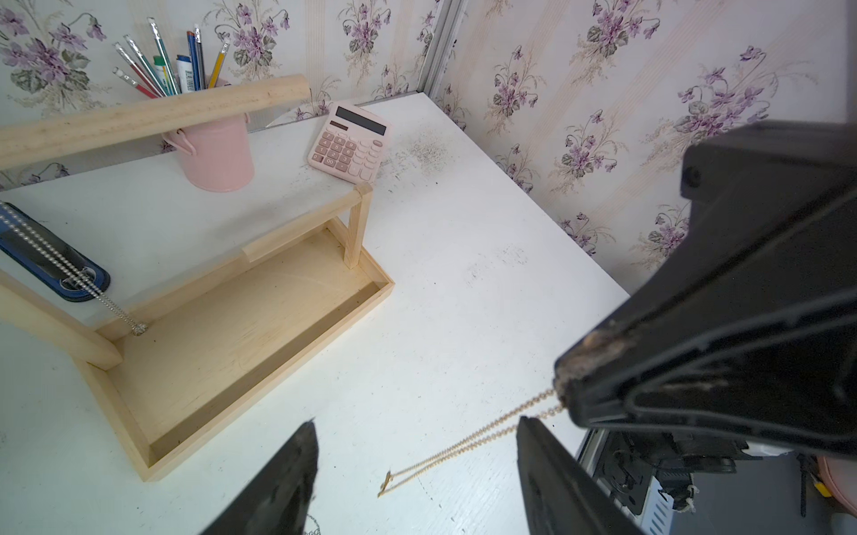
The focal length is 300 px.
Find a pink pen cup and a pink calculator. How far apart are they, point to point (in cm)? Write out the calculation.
Pink pen cup: pixel (212, 146), depth: about 38.7 cm
Pink calculator: pixel (349, 147), depth: about 55.5 cm
Offset in the image plane: about 14.8 cm
Depth offset = 55.5 - 38.7 = 16.8 cm
Total distance = sqrt(offset in the image plane^2 + depth offset^2) = sqrt(14.8^2 + 16.8^2) = 22.4 cm
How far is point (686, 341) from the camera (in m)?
0.067
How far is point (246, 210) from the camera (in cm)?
44.9
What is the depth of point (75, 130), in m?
0.165
